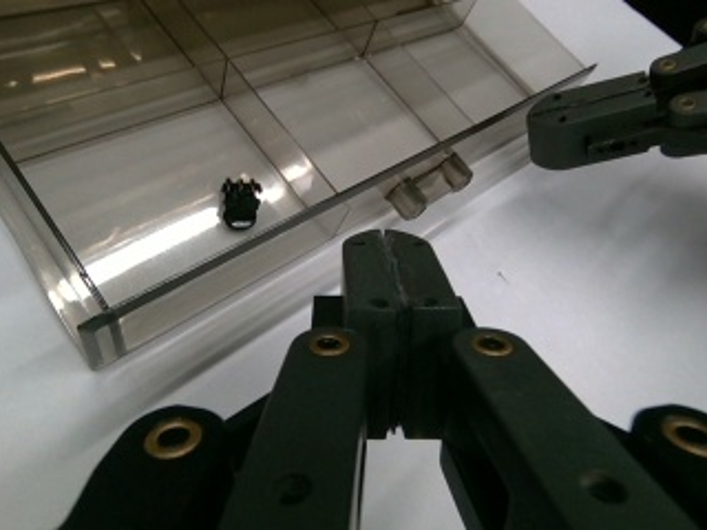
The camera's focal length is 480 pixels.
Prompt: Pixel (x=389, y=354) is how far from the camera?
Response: That's 8 cm.

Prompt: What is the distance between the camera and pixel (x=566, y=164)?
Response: Around 18 cm.

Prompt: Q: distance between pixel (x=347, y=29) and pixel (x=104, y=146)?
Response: approx 12 cm

